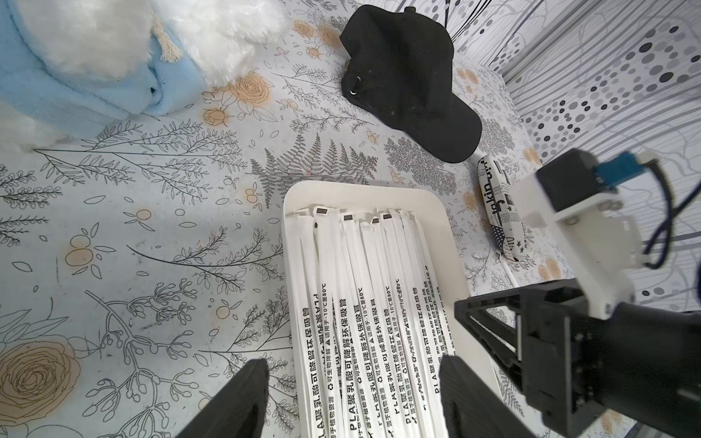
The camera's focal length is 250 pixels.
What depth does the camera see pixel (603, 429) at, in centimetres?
34.9 cm.
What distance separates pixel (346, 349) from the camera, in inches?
The depth is 8.3 in.
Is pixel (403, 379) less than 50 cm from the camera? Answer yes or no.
yes
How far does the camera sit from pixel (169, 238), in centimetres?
Close to 19.0 cm.
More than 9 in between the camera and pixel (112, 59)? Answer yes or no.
no
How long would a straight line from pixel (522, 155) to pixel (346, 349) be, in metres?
About 0.545 m apart.
